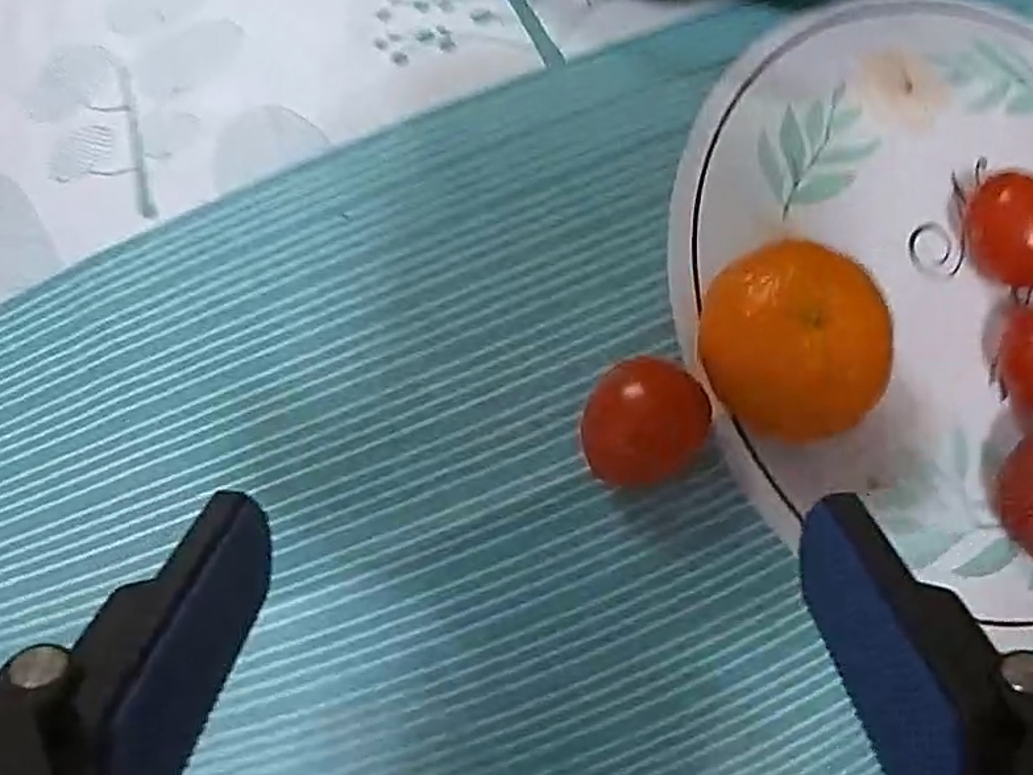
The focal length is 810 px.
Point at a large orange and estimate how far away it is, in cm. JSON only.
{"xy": [796, 330], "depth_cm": 16.3}
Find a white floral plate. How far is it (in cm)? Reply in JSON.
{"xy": [841, 133], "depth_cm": 22.0}
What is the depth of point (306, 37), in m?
0.24
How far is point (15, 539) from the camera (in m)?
0.19
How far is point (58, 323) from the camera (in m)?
0.21
